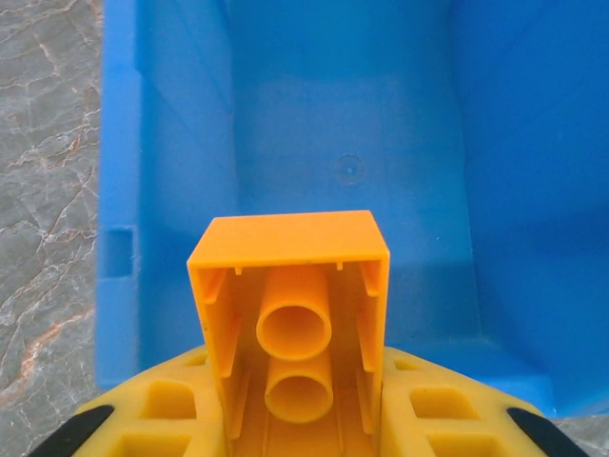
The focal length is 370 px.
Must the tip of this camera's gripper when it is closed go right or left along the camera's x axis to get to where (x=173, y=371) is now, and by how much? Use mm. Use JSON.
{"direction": "left", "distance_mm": 28}

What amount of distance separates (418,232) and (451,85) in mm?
86

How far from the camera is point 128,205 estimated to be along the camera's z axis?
91 millimetres

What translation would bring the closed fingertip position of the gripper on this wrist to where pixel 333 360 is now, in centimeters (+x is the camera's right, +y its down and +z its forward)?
(0.5, -0.5, -1.1)

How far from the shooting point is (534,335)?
5.73 inches

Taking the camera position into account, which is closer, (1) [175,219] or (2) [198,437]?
(2) [198,437]

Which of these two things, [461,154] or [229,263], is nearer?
[229,263]

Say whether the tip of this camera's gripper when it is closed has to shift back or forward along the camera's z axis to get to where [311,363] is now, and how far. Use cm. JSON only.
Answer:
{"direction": "back", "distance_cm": 2.1}

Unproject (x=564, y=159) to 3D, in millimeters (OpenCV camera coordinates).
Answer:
(87, -22, 125)

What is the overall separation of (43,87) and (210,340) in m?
0.225

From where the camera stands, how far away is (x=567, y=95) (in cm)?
12.2

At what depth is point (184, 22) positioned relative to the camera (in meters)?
0.138

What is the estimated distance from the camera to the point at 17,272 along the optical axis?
20.0 centimetres

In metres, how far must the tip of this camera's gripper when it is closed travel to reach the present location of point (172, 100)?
0.092

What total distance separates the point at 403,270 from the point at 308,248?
0.142 meters

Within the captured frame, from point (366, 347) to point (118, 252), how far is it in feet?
0.205

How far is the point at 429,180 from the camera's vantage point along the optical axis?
0.662 ft

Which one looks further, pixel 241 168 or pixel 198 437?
pixel 241 168

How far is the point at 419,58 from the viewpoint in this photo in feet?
0.690

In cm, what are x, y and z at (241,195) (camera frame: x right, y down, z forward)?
(-3.6, -1.6, 20.1)

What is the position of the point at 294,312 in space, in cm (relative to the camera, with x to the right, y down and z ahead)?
(-0.3, 1.8, 7.5)

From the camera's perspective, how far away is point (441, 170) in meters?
0.202

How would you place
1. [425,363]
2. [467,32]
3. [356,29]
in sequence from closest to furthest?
[425,363] → [467,32] → [356,29]

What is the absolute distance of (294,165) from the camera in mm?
203

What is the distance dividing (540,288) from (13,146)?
27.3 cm

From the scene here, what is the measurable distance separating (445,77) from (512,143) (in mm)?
72

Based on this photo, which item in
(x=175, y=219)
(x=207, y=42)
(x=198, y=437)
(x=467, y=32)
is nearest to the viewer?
(x=198, y=437)
